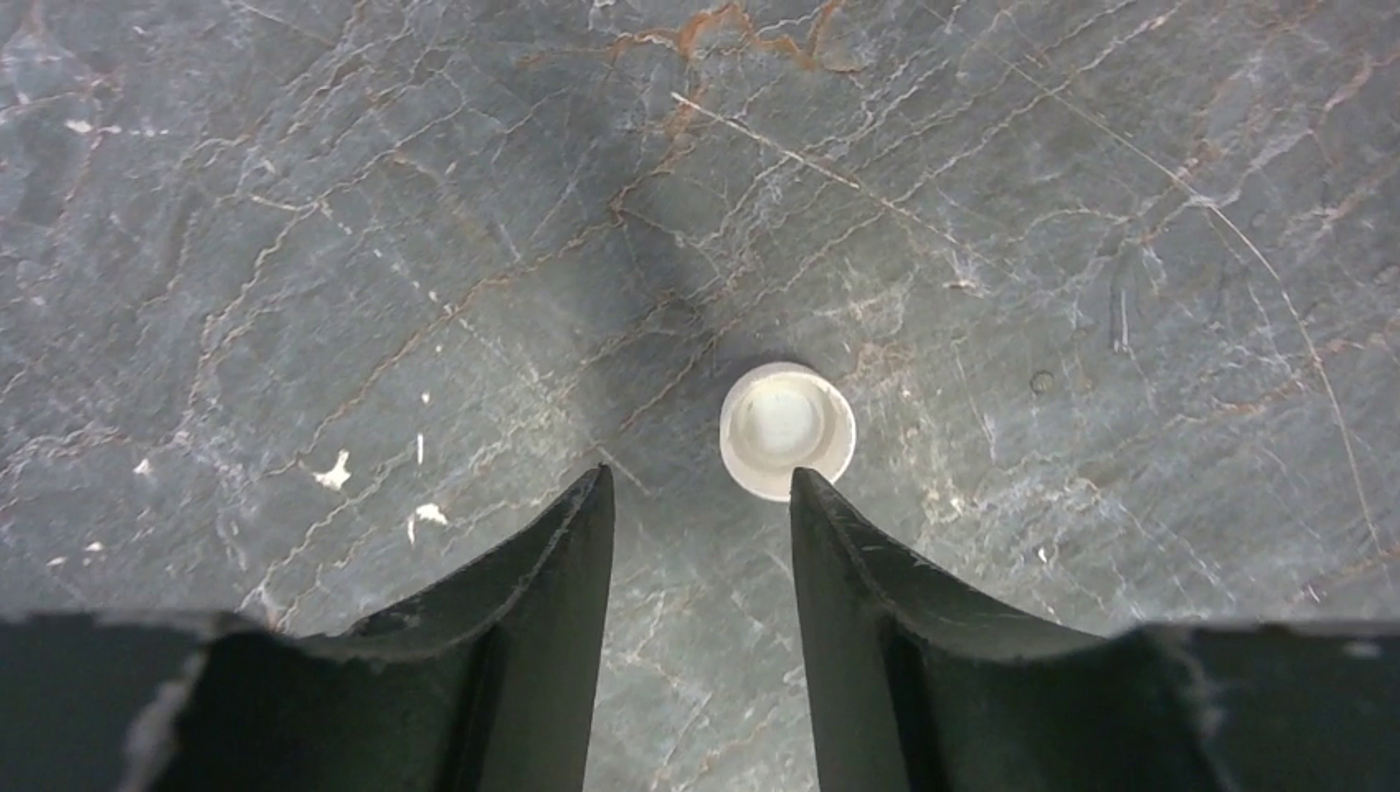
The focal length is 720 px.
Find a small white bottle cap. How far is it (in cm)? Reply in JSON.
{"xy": [785, 416], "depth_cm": 17.0}
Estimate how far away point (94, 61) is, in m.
0.150
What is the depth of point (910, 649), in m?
0.062
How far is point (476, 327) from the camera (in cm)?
16.8
